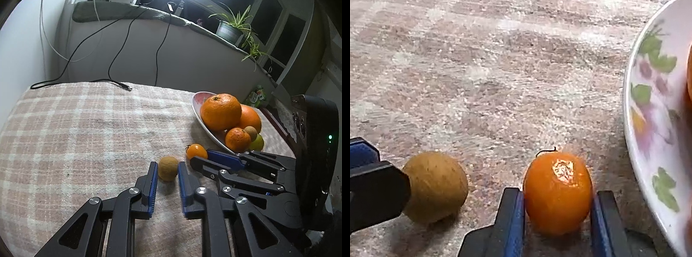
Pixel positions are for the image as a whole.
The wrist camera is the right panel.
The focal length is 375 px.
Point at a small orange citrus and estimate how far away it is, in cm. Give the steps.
Position in the image: (557, 185)
Opposite edges: (558, 151), (558, 237)
Apparent size = 237 - 151 = 86 px
Physical size: about 2.9 cm
Distance from the camera = focal length * physical size / apparent size = 375 * 2.9 / 86 = 12.6 cm
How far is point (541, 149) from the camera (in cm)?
15.2
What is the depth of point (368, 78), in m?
0.19
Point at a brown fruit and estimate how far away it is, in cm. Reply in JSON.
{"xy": [439, 191], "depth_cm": 12.1}
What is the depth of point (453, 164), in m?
0.13
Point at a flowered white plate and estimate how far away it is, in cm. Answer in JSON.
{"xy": [639, 88], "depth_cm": 12.9}
